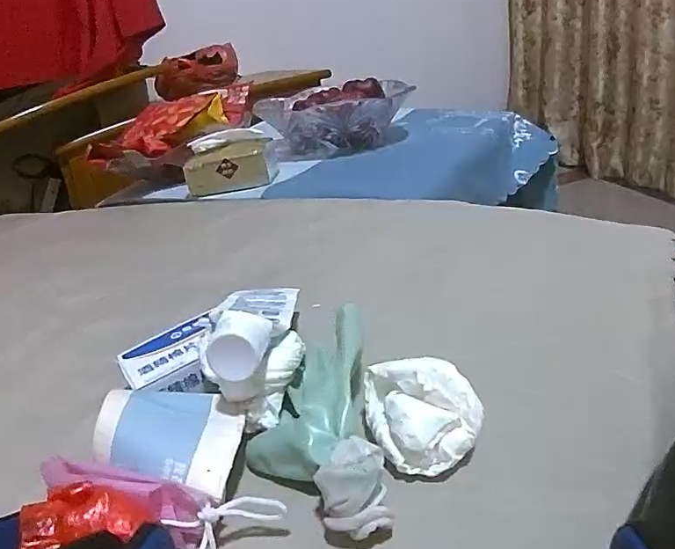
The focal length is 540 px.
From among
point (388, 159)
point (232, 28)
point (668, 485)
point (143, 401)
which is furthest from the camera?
point (232, 28)

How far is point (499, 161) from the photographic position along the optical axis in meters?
0.892

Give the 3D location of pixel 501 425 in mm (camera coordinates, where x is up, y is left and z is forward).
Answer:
(-78, -86, 267)

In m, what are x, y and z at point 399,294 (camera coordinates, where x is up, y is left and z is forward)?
(-0.015, -0.047, 0.406)

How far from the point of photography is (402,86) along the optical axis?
895mm

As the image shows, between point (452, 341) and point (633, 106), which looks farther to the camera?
point (633, 106)

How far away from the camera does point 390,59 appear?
214.0 centimetres

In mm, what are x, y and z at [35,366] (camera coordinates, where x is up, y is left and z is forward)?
(-66, 261, 407)

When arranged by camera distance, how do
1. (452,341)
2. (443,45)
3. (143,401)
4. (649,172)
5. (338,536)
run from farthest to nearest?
(443,45) → (649,172) → (452,341) → (143,401) → (338,536)

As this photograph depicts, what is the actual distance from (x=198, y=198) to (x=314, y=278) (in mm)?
358

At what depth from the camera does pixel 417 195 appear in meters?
0.620

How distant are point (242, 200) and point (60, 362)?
1.119 ft

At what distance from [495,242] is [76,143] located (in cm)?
122.7

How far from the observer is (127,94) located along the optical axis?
59.24 inches

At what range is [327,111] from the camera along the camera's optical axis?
2.547 feet

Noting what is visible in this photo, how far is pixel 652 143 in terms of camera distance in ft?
6.254

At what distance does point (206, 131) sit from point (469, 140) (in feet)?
1.364

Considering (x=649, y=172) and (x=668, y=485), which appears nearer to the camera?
(x=668, y=485)

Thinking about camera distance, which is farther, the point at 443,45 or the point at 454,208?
the point at 443,45

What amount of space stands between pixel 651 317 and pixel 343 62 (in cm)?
192.2

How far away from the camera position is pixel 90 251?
636mm

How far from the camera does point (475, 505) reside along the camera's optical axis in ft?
0.730

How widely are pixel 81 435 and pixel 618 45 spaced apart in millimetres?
2314
